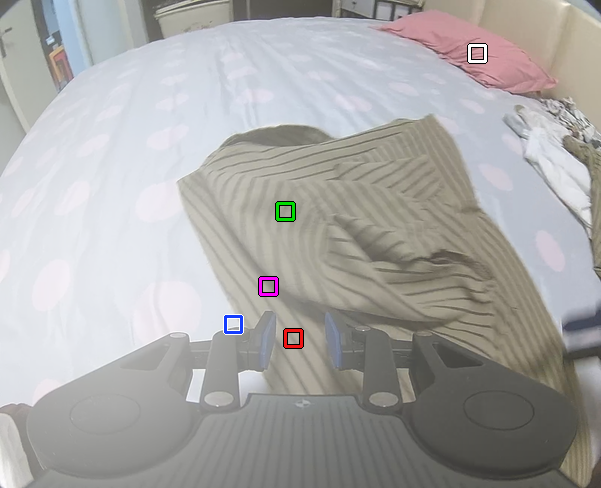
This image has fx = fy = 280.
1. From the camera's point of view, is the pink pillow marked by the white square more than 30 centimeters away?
yes
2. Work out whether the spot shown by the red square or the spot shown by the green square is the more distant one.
spot shown by the green square
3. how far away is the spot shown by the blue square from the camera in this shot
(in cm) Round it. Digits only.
23
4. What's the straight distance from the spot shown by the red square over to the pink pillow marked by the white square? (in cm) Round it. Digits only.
108
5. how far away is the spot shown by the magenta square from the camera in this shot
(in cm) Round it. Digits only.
23
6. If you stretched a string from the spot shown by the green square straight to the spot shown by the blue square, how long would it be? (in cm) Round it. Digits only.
11
